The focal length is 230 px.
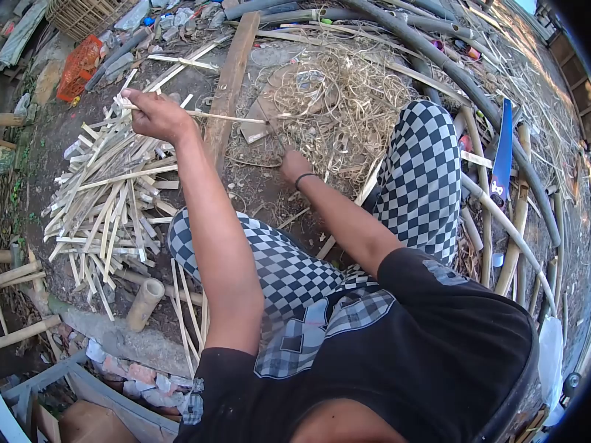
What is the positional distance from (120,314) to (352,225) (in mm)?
973

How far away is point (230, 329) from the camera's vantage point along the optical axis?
27.3cm

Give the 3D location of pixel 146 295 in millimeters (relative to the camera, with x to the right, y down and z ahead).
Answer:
(-465, 238, 577)

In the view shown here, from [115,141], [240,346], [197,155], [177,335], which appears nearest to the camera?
[240,346]

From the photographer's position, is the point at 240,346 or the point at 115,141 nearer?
the point at 240,346

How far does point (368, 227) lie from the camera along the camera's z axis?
1.236 ft

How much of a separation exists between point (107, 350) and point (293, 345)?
37.66 inches

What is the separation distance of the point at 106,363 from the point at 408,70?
69.64 inches

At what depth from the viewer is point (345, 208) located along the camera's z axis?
425 millimetres

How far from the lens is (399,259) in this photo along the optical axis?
0.30m

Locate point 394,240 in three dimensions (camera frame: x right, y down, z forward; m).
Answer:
(0.157, 0.031, 0.335)

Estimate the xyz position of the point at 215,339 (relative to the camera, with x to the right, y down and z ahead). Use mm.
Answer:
(-105, 161, 263)

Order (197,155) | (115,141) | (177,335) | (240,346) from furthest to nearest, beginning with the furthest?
(177,335), (115,141), (197,155), (240,346)

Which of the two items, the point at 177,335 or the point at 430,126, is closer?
the point at 430,126

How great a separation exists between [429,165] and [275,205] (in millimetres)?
469

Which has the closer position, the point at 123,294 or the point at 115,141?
the point at 115,141

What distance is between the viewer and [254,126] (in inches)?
26.19

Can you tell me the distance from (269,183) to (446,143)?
50.7cm

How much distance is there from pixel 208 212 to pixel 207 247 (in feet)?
0.16

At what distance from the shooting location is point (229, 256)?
0.989ft

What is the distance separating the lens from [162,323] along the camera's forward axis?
0.69 m

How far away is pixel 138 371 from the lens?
602 mm

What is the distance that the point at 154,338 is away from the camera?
2.140 ft
